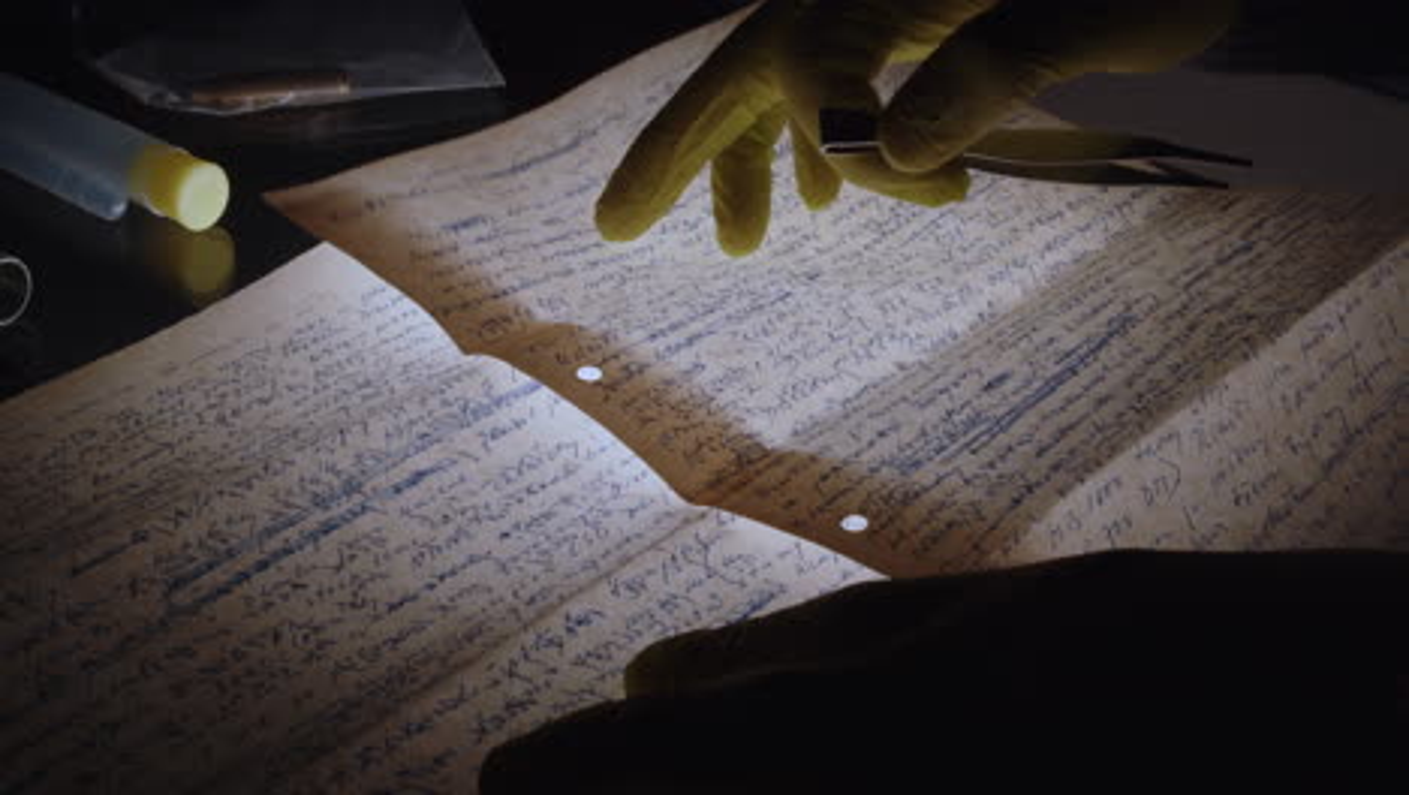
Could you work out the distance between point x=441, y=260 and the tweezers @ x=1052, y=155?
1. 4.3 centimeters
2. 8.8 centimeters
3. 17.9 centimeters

3

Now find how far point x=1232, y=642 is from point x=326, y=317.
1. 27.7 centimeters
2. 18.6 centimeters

1

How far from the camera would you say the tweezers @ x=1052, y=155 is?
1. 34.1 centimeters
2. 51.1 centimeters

2

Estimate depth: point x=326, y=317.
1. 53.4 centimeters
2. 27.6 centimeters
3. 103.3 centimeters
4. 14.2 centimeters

1

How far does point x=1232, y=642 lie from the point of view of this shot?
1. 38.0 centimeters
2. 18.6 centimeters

1

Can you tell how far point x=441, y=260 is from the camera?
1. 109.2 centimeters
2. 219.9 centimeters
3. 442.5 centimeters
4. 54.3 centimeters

4

